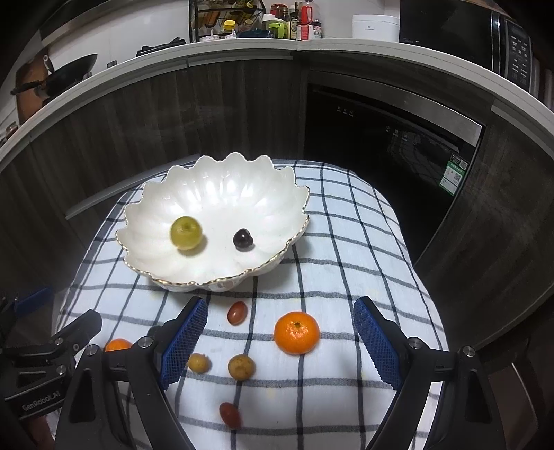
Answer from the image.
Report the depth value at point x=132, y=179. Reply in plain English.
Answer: Close to 0.57 meters.
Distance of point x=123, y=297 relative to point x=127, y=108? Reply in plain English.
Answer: It's about 0.55 meters.
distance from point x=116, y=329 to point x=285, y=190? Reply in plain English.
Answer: I get 0.33 meters.
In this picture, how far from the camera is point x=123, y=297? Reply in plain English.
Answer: Around 0.24 meters.
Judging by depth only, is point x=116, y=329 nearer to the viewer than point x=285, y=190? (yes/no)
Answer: yes
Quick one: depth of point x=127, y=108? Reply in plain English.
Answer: Maybe 0.42 meters.
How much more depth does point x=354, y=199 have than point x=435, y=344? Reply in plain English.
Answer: That's about 0.20 meters.
